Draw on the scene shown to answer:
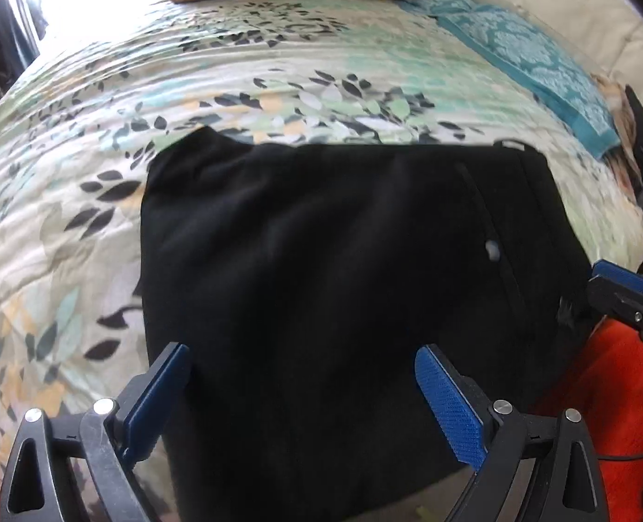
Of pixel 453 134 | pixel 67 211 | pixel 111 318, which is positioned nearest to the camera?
pixel 111 318

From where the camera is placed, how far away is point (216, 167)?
17.3 cm

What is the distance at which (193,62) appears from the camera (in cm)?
33.3

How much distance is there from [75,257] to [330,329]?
0.202 m

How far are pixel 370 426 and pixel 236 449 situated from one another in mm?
58

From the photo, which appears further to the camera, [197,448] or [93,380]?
[93,380]

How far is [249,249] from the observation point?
0.468 ft

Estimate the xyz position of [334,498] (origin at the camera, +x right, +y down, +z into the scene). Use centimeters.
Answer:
(0.8, 10.1, 9.2)

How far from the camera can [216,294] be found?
12.9cm

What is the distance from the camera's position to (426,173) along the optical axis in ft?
0.554

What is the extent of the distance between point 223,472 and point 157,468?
0.060 m

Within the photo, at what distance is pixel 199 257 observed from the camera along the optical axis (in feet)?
0.455

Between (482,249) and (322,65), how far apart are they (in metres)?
0.362

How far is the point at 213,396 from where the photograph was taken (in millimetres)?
107

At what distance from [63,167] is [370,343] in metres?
0.352

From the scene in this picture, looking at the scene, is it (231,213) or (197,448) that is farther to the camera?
(231,213)

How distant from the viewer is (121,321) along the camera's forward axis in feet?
0.493

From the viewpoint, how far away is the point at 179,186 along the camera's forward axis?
0.168 m

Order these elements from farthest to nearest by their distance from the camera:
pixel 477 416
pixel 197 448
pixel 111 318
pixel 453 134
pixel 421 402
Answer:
pixel 453 134
pixel 111 318
pixel 421 402
pixel 197 448
pixel 477 416

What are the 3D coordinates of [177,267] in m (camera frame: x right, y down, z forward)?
(-0.074, 0.003, 0.136)

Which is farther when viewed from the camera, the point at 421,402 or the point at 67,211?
the point at 67,211

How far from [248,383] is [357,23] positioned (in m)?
0.776

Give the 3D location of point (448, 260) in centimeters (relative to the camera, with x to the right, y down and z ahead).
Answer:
(7.0, 0.0, 14.6)
